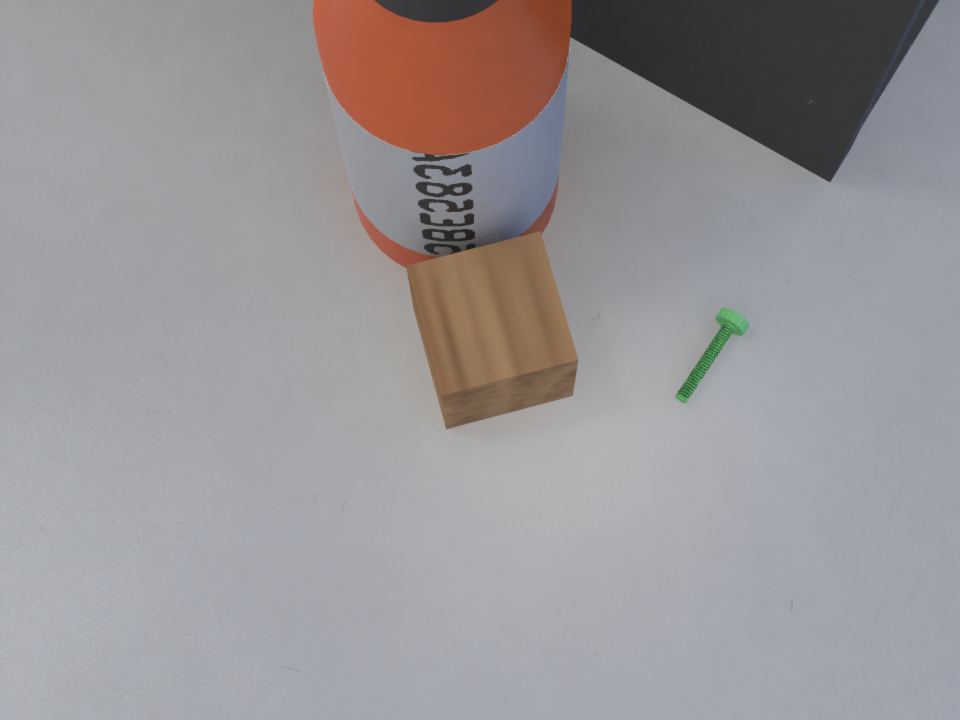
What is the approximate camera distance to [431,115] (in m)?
0.293

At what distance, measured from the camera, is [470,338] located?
1.117 feet

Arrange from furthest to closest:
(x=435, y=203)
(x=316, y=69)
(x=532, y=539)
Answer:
(x=316, y=69), (x=532, y=539), (x=435, y=203)

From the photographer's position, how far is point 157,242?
1.240 feet

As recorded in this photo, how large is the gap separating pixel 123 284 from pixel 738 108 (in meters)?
0.143

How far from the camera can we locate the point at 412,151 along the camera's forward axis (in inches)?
12.07

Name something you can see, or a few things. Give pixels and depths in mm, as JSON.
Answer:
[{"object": "block", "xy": [493, 329], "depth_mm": 341}]

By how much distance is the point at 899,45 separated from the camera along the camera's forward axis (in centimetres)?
31.9

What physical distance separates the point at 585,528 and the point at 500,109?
0.343 ft

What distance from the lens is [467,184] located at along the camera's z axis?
1.053 feet

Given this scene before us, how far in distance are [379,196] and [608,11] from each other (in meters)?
0.072

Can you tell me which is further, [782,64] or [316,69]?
[316,69]

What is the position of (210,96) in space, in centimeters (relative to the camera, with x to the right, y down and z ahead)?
(-6.3, -6.1, 38.8)

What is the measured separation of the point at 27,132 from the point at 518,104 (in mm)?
143

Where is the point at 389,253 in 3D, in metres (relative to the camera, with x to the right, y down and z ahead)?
(-0.020, -0.024, 0.373)

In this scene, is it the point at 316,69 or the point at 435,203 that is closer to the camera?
the point at 435,203

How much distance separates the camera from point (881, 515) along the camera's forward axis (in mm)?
358

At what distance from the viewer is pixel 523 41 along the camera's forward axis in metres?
0.288
